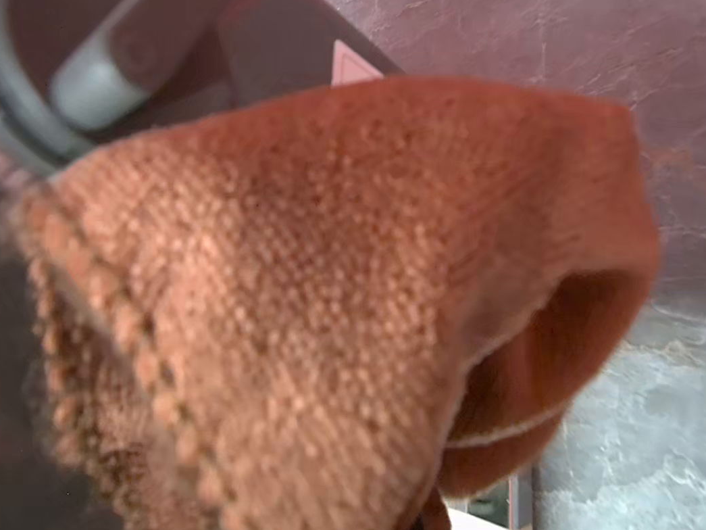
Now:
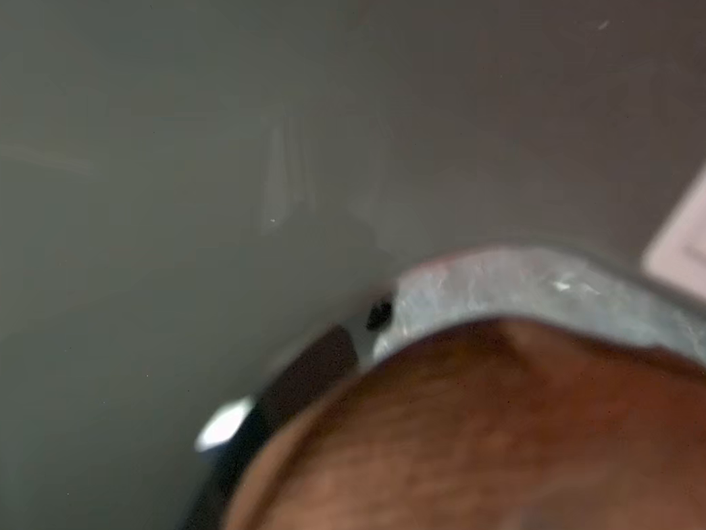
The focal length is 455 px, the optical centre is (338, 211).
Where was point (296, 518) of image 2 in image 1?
moved
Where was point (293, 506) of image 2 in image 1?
moved
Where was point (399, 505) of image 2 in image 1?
moved
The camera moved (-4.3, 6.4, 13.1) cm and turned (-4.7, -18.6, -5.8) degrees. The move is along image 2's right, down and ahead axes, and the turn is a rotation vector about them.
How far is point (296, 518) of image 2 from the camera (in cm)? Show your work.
Same point in image 1: it moved, so can't triangulate
Depth by eye: about 6.2 cm
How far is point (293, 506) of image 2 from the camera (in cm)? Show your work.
Same point in image 1: it moved, so can't triangulate
Depth by eye: about 6.2 cm
